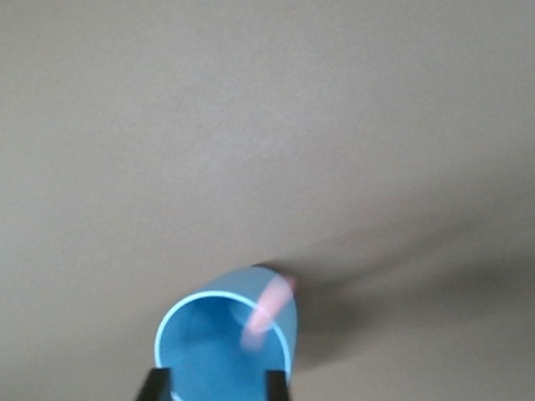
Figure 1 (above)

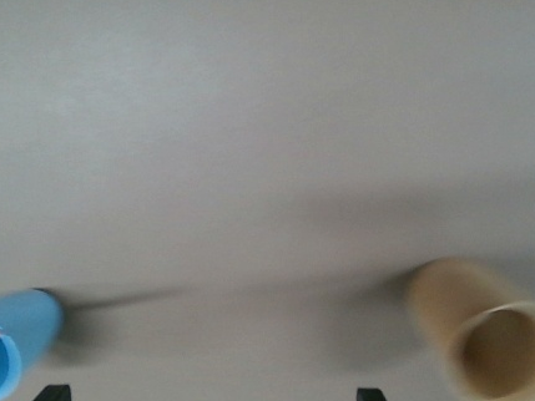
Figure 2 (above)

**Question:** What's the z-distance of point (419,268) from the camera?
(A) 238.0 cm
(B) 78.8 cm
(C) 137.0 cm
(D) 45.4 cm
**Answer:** D

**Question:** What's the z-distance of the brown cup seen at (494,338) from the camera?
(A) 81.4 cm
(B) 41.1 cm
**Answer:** B

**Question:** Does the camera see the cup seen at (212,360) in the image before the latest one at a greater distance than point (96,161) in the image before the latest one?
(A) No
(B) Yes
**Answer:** A

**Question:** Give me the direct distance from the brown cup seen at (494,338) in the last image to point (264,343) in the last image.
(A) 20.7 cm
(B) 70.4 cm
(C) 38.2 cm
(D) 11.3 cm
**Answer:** A

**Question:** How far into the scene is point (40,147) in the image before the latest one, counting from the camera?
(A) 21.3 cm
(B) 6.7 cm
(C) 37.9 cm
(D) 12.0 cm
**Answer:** C

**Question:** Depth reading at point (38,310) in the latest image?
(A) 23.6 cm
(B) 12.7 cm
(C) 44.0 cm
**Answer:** C

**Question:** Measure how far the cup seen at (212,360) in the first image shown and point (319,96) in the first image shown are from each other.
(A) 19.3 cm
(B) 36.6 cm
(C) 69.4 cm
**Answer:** A

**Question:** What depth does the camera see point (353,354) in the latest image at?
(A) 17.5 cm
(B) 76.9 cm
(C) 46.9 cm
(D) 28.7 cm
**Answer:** C

